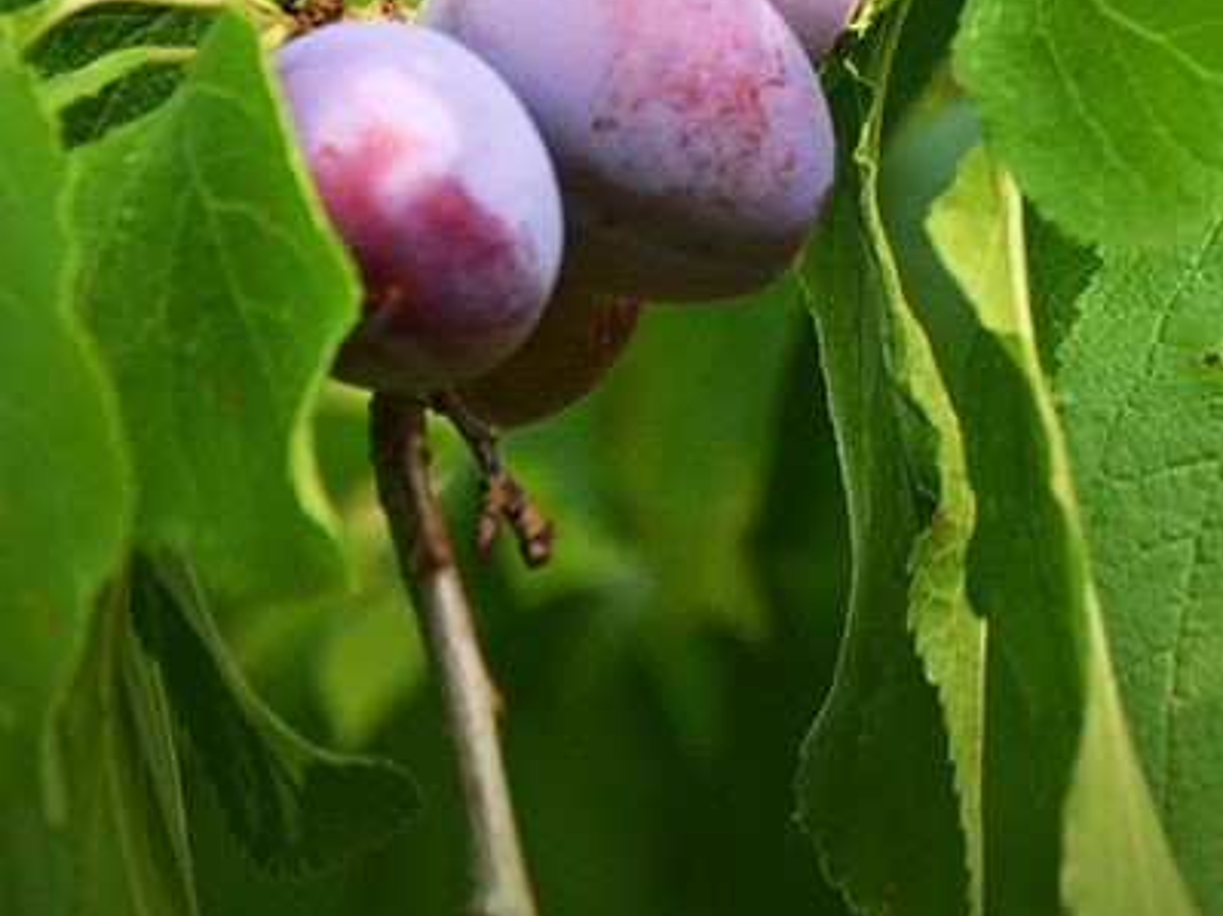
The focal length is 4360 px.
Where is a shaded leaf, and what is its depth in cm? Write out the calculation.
Pixel: (219, 320)
Edge pixels: (213, 26), (249, 589)
Span in the image = √((249 − 213)² + (589 − 26)²) = 564 px
Real span ≈ 5.1 cm
Distance = focal length × real span / span in the image = 4360 × 5.1 / 564 = 39.4 cm
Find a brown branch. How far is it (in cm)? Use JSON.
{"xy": [452, 678], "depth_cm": 39.8}
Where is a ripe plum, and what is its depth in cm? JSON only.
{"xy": [648, 96], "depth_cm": 41.2}
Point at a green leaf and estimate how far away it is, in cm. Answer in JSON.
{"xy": [890, 592], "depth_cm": 47.5}
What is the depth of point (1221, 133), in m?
0.418
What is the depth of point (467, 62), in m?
0.407
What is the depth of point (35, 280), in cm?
38.5
